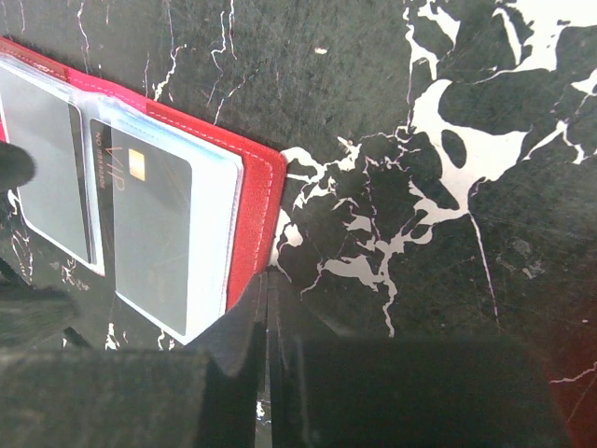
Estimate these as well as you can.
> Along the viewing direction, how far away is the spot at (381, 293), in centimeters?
Approximately 13.2 cm.
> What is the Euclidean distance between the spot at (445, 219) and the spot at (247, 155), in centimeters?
6.4 cm
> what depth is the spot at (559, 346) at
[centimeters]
11.1 cm from the camera.
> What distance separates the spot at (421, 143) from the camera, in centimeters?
Its depth is about 10.6 cm.
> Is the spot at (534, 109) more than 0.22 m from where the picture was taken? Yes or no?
No
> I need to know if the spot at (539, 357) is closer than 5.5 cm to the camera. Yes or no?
No
